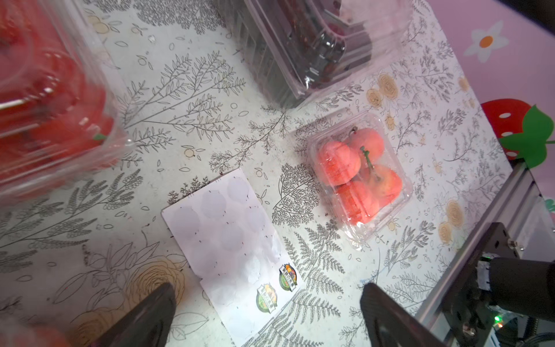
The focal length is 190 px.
Q1. What's the span of the sticker sheet at pixel (220,225) along its longest direction?
A1. 4.6 in

Q2. Please tell me the depth of the sticker sheet at pixel (220,225) as seen from the camera.
A2. 6.4 in

